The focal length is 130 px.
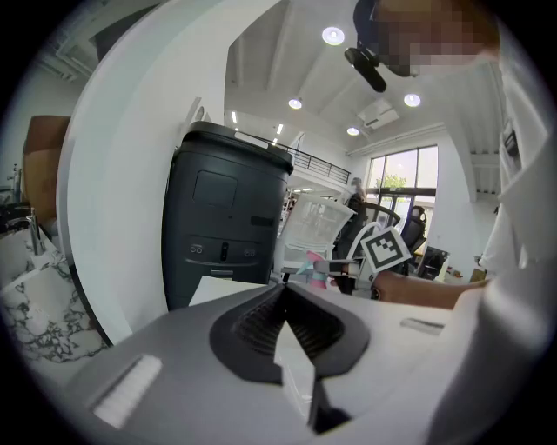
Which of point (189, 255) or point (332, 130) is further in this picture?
point (332, 130)

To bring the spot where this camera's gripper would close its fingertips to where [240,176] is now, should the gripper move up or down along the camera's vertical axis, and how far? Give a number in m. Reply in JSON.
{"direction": "up", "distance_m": 0.230}

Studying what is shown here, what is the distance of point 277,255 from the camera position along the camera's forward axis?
0.803m

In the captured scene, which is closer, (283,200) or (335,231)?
(283,200)

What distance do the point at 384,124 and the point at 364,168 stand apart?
6.890ft

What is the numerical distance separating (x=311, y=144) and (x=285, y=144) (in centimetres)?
122.6

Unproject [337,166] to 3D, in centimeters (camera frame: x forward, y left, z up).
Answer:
(582.7, -273.6, 268.1)

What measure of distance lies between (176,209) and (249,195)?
0.293 meters

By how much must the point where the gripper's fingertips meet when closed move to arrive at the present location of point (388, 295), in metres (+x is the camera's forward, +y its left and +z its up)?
(0.072, -0.190, -0.083)

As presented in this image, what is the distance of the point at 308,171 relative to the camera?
561.1 centimetres

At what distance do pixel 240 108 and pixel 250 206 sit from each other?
236.76 inches

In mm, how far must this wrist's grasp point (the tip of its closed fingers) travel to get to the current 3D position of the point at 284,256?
725

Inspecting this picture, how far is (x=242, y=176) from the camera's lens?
49.5 centimetres

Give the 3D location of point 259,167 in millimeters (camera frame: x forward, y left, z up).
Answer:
(521, 89, 226)

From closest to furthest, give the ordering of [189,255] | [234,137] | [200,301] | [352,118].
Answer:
[200,301], [234,137], [189,255], [352,118]

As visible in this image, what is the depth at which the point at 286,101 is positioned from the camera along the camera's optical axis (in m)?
4.036

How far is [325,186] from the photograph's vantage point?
5825 mm

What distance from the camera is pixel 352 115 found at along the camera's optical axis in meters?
3.888

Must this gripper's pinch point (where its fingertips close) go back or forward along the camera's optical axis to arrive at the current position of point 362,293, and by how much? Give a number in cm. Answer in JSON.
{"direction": "forward", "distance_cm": 8.9}

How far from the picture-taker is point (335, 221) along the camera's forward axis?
2.844 feet

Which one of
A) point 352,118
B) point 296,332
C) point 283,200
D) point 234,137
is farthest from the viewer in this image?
point 352,118

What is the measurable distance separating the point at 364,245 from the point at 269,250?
506 millimetres

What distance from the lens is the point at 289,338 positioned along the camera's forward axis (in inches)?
10.23

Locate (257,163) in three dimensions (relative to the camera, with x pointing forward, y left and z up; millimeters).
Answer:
(513, 99, 239)

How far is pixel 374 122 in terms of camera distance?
11.612 feet

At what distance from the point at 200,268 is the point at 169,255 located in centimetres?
14.2

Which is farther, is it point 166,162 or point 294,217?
point 294,217
